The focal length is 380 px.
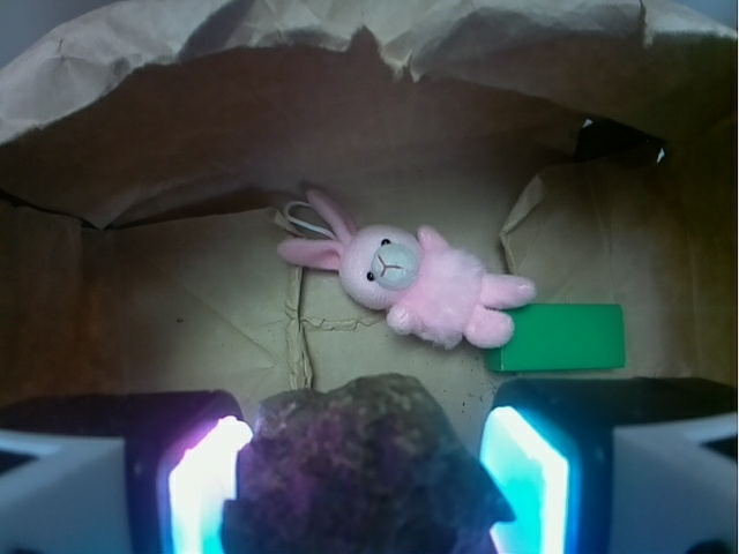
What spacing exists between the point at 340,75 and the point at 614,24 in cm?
8.9

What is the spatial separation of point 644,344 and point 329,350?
167 millimetres

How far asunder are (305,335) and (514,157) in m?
0.145

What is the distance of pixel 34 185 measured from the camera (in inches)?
5.18

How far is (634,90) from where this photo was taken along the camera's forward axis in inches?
4.53

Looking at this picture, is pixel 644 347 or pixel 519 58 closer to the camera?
pixel 519 58

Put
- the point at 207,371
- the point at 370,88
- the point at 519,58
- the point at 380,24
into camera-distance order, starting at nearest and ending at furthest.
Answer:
the point at 380,24
the point at 519,58
the point at 370,88
the point at 207,371

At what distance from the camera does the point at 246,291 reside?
0.624ft

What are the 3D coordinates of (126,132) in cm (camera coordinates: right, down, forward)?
(-7.9, -5.3, 12.9)

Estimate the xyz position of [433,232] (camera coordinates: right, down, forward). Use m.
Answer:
(0.038, -0.023, 0.178)

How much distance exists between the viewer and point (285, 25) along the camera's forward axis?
0.276ft

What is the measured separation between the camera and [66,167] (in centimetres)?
13.2

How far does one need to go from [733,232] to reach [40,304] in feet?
0.934

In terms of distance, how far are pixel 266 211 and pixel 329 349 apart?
7.5 centimetres

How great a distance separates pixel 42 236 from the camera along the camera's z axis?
14.9 cm

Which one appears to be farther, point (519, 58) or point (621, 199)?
point (621, 199)

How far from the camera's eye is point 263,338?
0.621 ft

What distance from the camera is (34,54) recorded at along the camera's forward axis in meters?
0.087

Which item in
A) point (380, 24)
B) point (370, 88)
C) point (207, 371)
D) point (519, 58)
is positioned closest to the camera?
point (380, 24)

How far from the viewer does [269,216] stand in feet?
0.619

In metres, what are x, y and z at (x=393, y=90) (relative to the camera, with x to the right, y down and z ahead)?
(0.017, -0.079, 0.154)

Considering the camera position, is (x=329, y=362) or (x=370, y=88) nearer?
(x=370, y=88)

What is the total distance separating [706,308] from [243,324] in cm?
22.0
